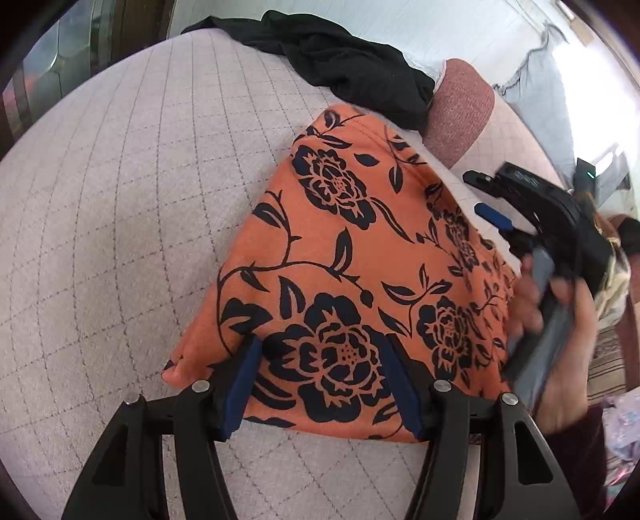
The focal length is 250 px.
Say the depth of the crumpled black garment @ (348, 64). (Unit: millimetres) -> 278 millimetres
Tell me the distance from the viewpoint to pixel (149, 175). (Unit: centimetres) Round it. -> 16 centimetres
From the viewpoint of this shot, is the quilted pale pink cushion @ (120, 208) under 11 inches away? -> yes
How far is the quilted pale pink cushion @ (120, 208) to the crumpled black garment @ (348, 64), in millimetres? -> 370 millimetres
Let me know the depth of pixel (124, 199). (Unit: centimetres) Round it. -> 14 centimetres
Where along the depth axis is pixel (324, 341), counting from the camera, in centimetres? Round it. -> 14 centimetres
